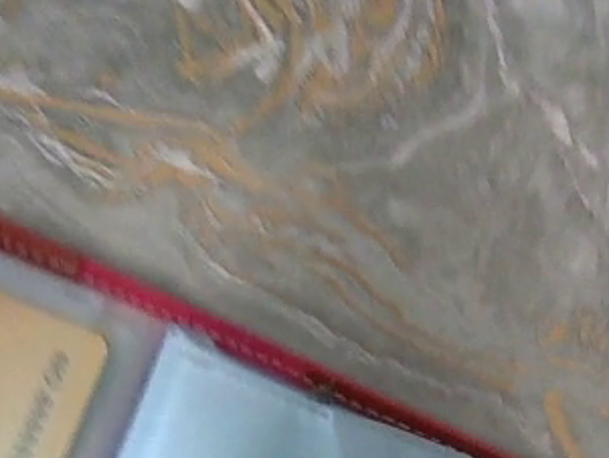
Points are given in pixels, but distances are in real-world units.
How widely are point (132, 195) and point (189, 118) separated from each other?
0.017m

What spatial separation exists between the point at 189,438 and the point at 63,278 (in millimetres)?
36

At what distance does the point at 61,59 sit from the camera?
0.467ft

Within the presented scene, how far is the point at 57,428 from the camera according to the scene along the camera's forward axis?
142 mm

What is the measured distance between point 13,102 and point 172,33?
30 millimetres

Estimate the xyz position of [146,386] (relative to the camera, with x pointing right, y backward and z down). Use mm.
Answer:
(-28, -142, 28)

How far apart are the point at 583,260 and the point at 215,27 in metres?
0.076

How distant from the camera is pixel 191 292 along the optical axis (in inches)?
5.56

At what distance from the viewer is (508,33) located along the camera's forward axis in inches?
5.39

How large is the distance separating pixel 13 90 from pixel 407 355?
8.3cm

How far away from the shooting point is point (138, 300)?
0.464ft

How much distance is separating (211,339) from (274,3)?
0.196 feet

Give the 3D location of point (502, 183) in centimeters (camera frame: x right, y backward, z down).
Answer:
(3.5, -13.7, -0.8)

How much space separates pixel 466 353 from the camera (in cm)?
13.8

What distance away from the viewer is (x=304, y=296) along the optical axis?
0.459ft

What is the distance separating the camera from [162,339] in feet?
0.464

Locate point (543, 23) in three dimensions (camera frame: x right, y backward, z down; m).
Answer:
(0.042, -0.136, -0.036)

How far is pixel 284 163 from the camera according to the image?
0.140 m
